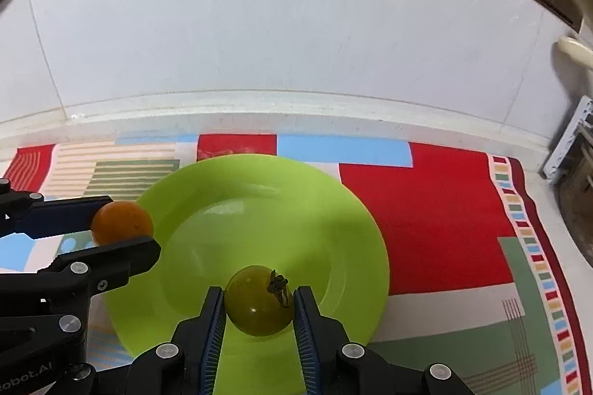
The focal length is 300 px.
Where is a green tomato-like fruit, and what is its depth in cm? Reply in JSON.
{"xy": [258, 298], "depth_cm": 10.6}
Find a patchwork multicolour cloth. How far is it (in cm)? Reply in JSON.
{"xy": [480, 300], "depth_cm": 20.0}
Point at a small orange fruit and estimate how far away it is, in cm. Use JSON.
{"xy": [116, 222], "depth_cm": 13.4}
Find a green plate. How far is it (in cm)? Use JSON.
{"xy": [226, 213], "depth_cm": 25.6}
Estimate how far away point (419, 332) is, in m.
0.189
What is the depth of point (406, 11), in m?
0.210
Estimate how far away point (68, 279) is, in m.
0.085
